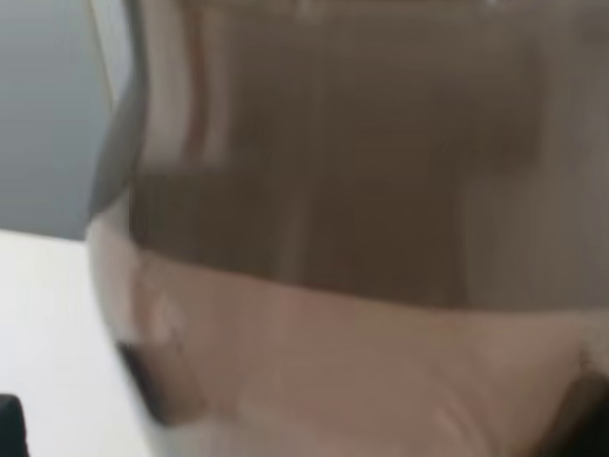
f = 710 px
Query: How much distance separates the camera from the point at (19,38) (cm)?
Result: 39
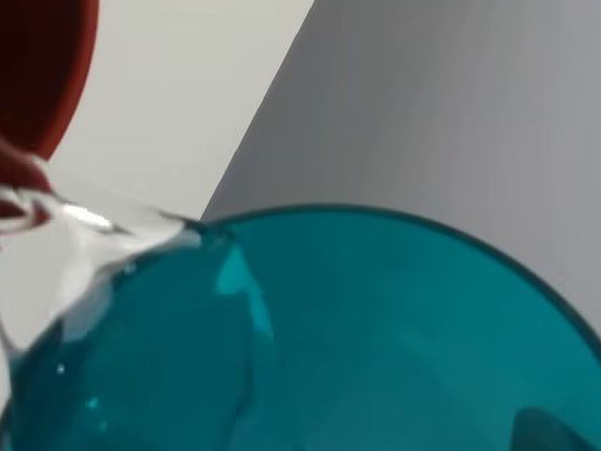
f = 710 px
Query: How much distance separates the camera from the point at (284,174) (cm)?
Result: 44
